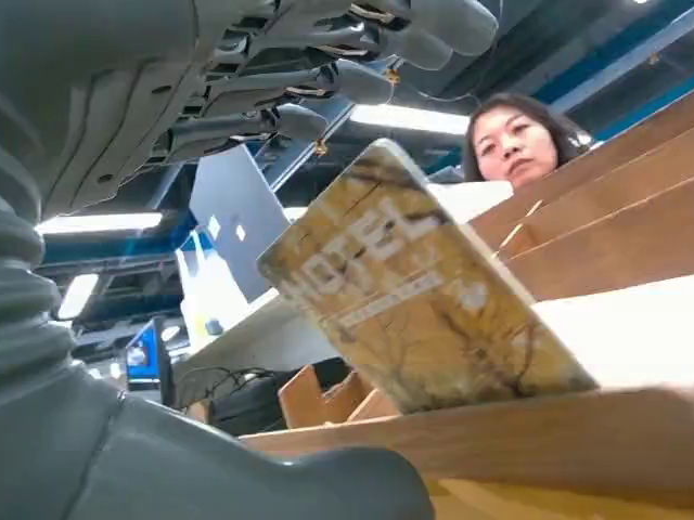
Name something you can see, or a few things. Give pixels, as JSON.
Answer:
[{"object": "tan card printed HOTEL", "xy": [406, 291]}]

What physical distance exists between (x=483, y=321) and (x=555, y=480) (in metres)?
0.031

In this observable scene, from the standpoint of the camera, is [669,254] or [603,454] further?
[669,254]

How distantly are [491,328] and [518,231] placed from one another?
14.1 centimetres

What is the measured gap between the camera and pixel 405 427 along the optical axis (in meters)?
0.107

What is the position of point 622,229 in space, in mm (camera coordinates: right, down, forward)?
(84, -9, 135)

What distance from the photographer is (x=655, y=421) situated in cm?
6.0

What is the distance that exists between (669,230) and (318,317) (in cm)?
10.2

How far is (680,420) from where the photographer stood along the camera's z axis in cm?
5.7

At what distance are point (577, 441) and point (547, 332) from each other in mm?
19

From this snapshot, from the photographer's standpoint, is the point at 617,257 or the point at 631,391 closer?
the point at 631,391

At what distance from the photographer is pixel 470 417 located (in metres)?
0.090

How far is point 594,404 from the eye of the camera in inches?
2.63

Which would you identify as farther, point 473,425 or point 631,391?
point 473,425

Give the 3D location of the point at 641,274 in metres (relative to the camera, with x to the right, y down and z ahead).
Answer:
(0.089, 0.004, 0.133)

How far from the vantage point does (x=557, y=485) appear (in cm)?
7.7

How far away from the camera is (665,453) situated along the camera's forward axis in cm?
6.0

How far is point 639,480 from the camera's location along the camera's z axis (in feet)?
0.210
